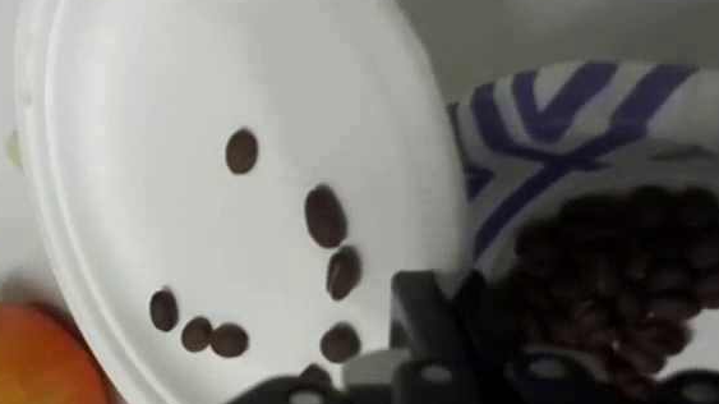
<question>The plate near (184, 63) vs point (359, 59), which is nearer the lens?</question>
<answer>point (359, 59)</answer>
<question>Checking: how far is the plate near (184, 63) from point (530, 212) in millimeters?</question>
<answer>82</answer>
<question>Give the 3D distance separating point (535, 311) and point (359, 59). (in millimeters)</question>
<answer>66</answer>
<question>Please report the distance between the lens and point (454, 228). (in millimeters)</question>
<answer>171</answer>
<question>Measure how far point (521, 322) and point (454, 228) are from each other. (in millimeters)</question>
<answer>41</answer>
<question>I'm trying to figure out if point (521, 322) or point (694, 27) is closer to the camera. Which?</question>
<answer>point (694, 27)</answer>
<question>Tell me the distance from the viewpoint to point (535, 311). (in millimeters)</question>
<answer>201</answer>
